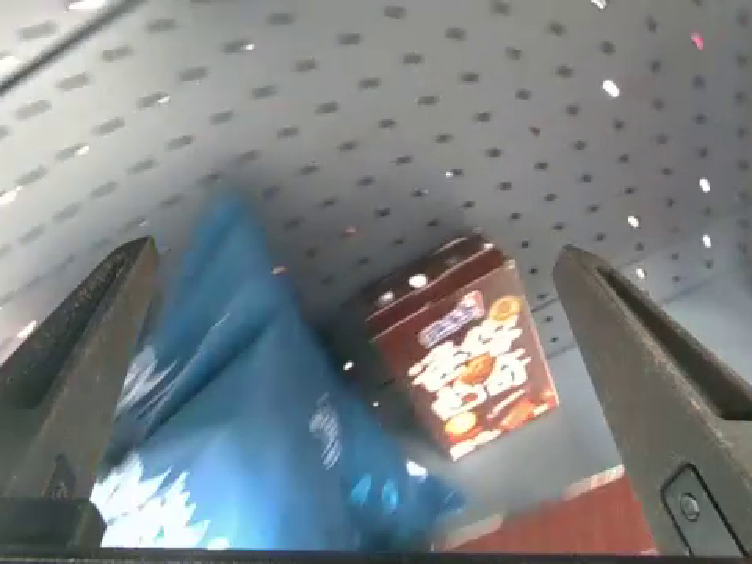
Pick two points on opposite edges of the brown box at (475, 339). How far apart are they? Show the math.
Actual size: about 9.3 cm
Opposite edges: (395, 383), (529, 310)
Apparent size = sqrt((529 - 395)^2 + (383 - 310)^2) = 153 px
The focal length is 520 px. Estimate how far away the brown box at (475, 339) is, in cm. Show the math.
Distance = focal length * actual size / apparent size = 520 * 9.3 / 153 = 31.6 cm
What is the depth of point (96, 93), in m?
0.249
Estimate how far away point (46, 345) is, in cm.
8.2
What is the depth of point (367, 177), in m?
0.303
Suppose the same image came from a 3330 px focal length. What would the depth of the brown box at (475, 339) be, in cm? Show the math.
Distance = focal length * actual size / apparent size = 3330 * 9.3 / 153 = 202.4 cm
